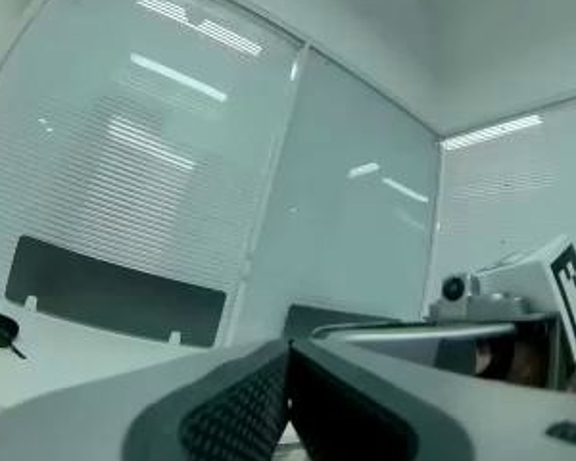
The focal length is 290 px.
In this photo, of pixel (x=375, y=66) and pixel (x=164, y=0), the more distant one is pixel (x=375, y=66).
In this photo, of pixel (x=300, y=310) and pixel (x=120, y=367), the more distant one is pixel (x=300, y=310).
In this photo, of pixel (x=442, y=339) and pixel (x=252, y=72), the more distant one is pixel (x=252, y=72).
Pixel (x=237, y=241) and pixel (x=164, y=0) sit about 1.2 m from each other.
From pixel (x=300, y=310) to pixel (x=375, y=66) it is 1.6 m.
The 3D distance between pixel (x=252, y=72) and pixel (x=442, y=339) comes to 1.4 m.
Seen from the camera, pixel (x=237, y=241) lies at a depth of 1.2 m.
